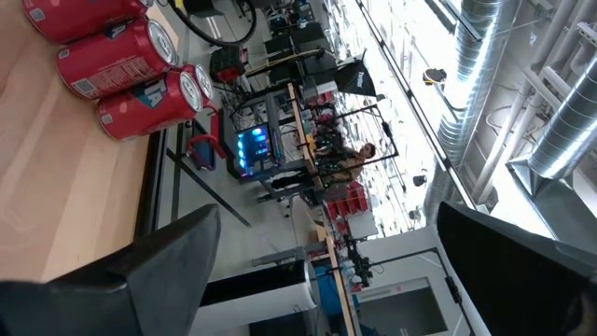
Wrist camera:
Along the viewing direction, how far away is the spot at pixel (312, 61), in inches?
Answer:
134.8 inches
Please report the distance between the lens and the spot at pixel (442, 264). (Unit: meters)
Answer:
3.923 meters
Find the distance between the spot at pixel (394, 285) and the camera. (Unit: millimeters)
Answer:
3939 millimeters
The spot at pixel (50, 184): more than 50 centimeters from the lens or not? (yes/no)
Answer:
no
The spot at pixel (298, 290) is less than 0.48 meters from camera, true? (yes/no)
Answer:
no
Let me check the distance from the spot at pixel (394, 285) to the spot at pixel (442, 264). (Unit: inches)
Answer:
27.0 inches
